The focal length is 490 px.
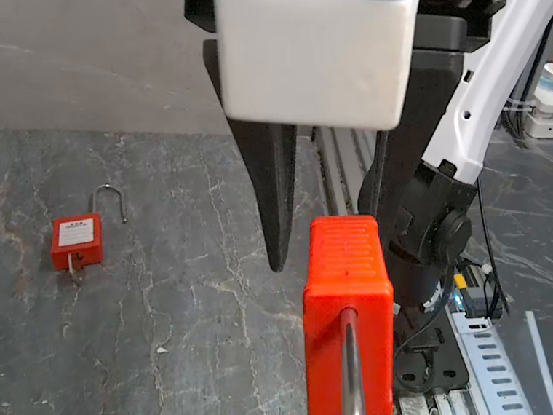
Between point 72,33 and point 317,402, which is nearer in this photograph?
point 317,402

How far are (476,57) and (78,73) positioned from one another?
52.0cm

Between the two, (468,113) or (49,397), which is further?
(49,397)

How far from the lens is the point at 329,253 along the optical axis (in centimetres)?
12.9

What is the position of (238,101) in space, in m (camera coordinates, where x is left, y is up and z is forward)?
(0.006, 0.018, 0.090)

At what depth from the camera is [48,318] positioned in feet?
1.45

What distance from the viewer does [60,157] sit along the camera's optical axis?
605mm

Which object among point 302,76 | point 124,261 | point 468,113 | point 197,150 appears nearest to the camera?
point 302,76

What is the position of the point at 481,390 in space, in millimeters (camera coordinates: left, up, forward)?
(-170, -140, 389)

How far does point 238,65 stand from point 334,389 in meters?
0.07

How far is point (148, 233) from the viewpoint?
1.700ft

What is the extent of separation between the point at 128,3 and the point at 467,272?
0.49m

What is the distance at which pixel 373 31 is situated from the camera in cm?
7.6

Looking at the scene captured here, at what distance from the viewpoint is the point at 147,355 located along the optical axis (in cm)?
41.6

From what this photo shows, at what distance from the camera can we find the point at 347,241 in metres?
0.14

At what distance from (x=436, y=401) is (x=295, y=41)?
0.37 m

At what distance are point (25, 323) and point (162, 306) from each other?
0.337ft

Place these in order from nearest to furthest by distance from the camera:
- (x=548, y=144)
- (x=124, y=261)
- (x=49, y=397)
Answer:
(x=49, y=397), (x=124, y=261), (x=548, y=144)

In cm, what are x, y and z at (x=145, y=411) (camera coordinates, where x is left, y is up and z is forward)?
(9.0, -13.6, 38.3)

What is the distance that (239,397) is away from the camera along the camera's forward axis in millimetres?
390

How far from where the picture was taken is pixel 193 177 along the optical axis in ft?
1.93

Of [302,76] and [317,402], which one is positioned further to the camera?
[317,402]

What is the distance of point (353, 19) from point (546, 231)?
55.0 cm
